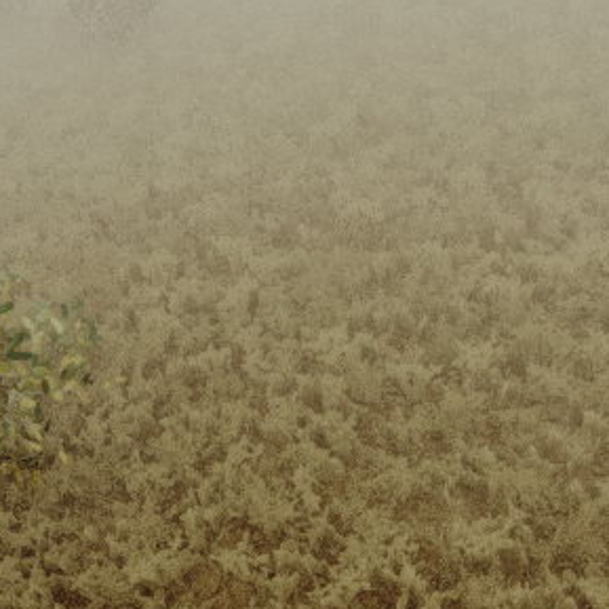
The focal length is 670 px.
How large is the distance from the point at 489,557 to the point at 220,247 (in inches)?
203

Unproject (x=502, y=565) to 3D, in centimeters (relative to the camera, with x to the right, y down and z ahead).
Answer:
(172, 237, 649)

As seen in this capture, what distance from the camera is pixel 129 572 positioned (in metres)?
6.04

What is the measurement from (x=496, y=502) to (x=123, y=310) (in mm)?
5195

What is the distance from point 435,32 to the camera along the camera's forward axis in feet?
48.4

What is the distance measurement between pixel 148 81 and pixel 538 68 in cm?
768

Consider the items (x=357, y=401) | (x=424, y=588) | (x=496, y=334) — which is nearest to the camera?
(x=424, y=588)

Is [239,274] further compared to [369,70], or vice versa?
[369,70]

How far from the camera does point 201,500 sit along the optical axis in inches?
267

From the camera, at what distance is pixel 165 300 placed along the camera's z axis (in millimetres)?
9553

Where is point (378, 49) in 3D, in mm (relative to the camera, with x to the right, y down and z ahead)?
(1414, -5376, 14913)

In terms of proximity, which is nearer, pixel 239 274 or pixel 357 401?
pixel 357 401

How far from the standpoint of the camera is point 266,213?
1031 cm

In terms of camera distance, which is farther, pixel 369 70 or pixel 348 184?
pixel 369 70

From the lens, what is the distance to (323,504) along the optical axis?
7.00m

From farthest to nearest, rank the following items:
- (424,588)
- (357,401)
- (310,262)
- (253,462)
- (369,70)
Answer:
(369,70) > (310,262) > (357,401) > (253,462) > (424,588)

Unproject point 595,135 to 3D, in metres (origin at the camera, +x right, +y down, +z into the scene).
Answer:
(4.10, -2.45, 10.91)

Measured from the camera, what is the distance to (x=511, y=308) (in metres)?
8.37

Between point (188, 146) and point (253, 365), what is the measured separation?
5.64 m

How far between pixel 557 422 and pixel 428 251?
2.62 metres

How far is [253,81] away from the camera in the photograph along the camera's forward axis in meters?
13.9

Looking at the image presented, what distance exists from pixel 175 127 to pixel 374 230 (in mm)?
5035

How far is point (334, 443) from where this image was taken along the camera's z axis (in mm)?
7253
